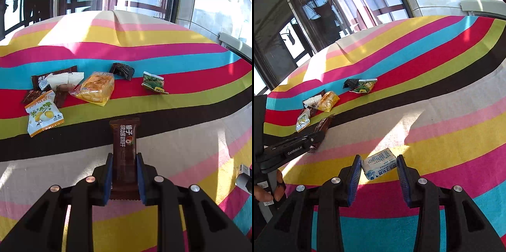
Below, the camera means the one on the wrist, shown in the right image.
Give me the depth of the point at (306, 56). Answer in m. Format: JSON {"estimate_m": 1.940}
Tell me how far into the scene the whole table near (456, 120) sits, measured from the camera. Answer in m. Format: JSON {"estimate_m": 0.142}
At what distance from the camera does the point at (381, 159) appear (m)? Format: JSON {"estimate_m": 0.117}
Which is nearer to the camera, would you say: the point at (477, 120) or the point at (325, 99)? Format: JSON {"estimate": "point at (477, 120)"}
